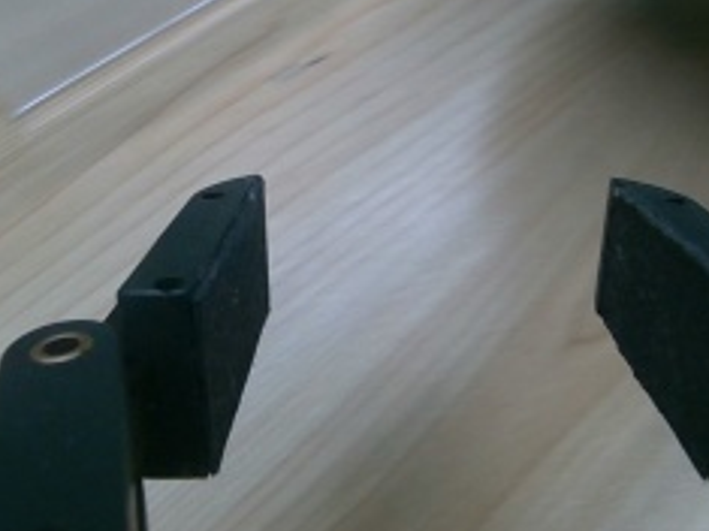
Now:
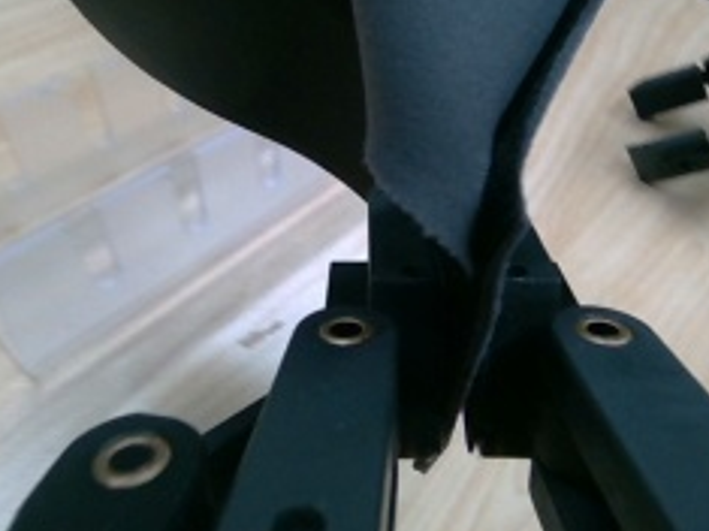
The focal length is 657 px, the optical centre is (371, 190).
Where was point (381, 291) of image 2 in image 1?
on the gripper
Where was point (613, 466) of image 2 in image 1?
on the gripper
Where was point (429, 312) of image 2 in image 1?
moved
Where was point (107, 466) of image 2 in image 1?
on the gripper
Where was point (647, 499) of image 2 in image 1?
on the gripper
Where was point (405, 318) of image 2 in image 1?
on the gripper
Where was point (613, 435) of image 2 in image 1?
on the gripper
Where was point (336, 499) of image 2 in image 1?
on the gripper
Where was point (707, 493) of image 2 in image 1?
on the gripper
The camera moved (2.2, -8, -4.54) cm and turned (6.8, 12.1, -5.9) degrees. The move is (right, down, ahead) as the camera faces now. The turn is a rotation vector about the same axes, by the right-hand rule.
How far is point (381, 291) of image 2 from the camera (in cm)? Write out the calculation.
In image 1: it moves with the camera, so can't triangulate
Depth ≈ 8.5 cm
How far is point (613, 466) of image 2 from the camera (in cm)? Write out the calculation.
In image 1: it moves with the camera, so can't triangulate
Depth ≈ 6.0 cm
